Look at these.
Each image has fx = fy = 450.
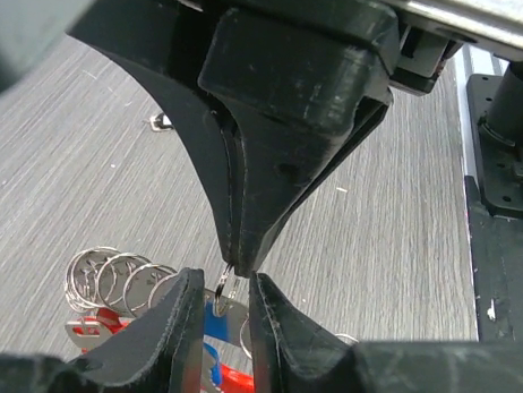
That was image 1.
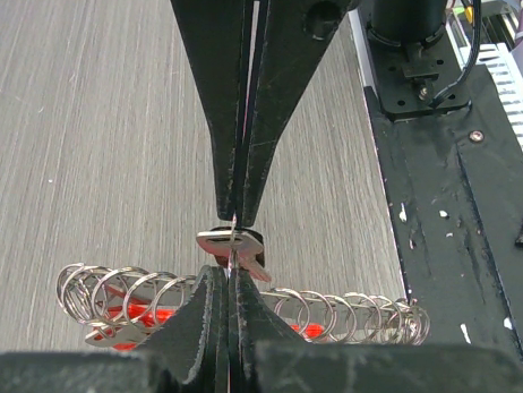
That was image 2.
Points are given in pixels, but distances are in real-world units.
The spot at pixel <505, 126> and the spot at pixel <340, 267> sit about 18 centimetres from each other.
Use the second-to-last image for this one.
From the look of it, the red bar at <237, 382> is 21 centimetres from the camera.
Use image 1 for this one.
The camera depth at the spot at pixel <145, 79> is 9 centimetres.
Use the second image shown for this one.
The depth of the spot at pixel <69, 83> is 46 centimetres.
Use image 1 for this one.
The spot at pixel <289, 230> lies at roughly 33 centimetres from the camera.
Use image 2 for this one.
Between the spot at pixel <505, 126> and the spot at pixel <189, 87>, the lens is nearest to the spot at pixel <505, 126>.
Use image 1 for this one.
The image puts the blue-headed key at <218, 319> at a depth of 17 centimetres.
